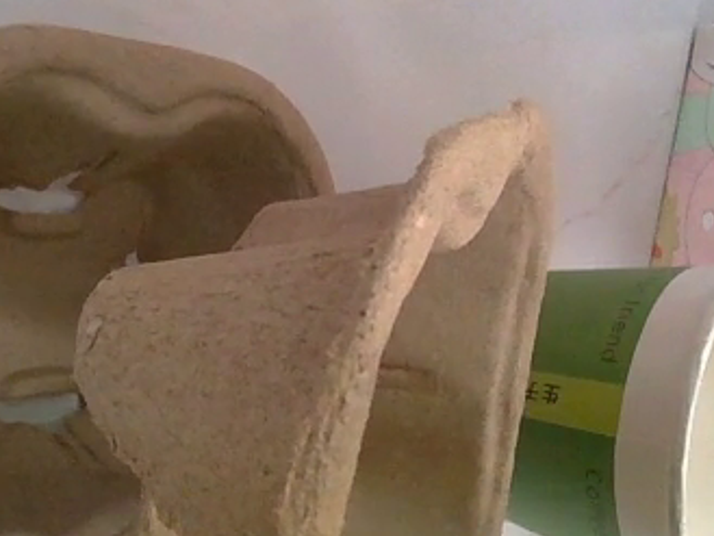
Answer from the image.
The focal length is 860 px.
<question>I need to know if the green cup @ (689,419) is closer than 0.07 meters to the camera. Yes or no?</question>
<answer>no</answer>
<question>How far does the camera sit from the carrier @ (244,398) (meters)? Round it.</question>
<answer>That's 0.10 meters.</answer>
<question>what depth is the point at (57,478) at
Report lengths in meters. Round it.</question>
<answer>Estimated at 0.18 meters.</answer>
<question>Tell me the distance between the green cup @ (689,419) and the carrier @ (244,398). Report lengths in meters. Round it.</question>
<answer>0.12 meters</answer>
<question>Between the point at (57,478) and the point at (437,400), how far is it (meters)? Round it.</question>
<answer>Close to 0.09 meters.</answer>
<question>What depth does the camera see the point at (532,495) at (meters)? Round it.</question>
<answer>Around 0.21 meters.</answer>
<question>Distance of the point at (24,441) from the lens (meters)? Round it.</question>
<answer>It's 0.18 meters away.</answer>
<question>For the point at (606,498) and the point at (107,374), how much farther from the camera is the first (meters)? Round it.</question>
<answer>By about 0.07 meters.</answer>
